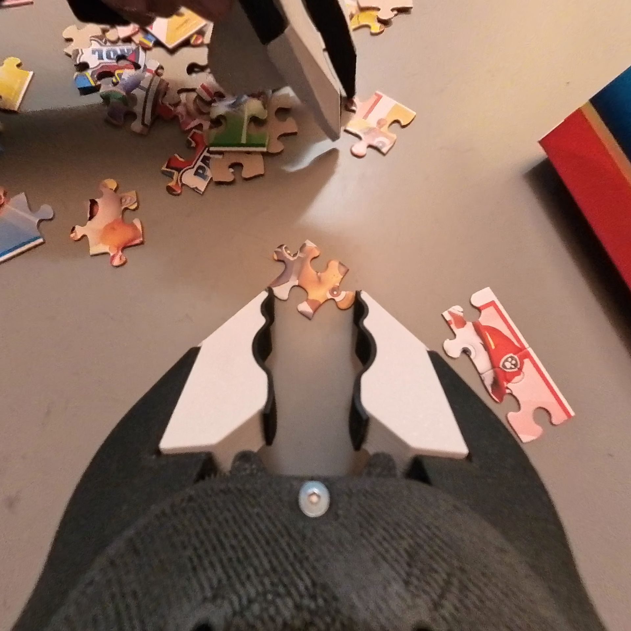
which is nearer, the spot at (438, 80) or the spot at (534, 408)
The spot at (534, 408).
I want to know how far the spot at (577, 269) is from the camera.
158 mm.
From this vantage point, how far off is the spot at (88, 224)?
165 mm.
